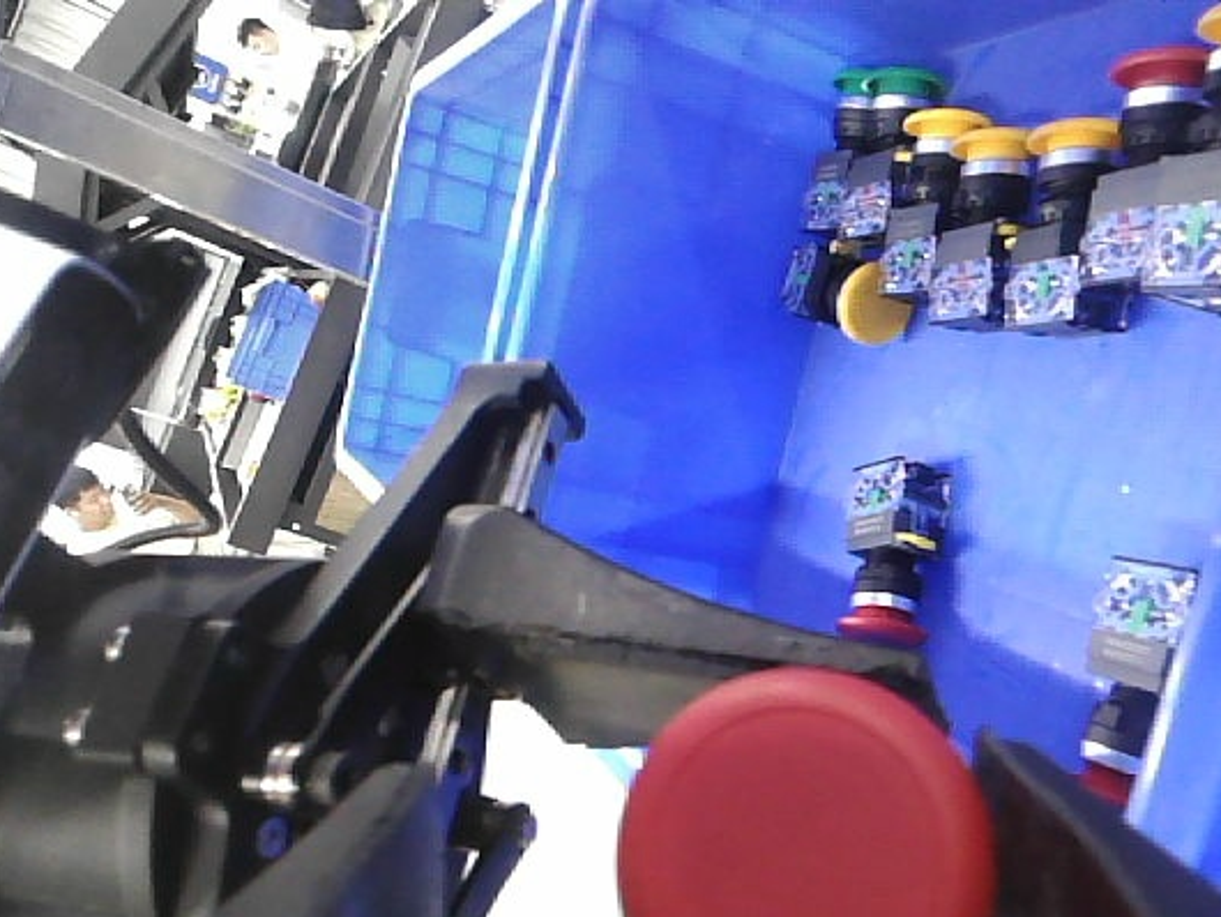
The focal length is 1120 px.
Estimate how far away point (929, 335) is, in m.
0.482
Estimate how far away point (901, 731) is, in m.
0.103
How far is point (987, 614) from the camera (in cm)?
42.0
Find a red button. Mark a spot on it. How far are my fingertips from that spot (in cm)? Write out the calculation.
Where the fingertips would meet: pixel (701, 835), depth ≈ 11.7 cm
Red button: pixel (807, 839), depth ≈ 10.1 cm
Ahead = object depth - fingertip depth = 10.1 - 11.7 = -1.6 cm
Right of the fingertips ≈ 0.9 cm
Down from the fingertips ≈ -0.4 cm
Total distance = √(ahead² + right² + down²) = √((-1.6)² + 0.9² + (-0.4)²) = 1.9 cm
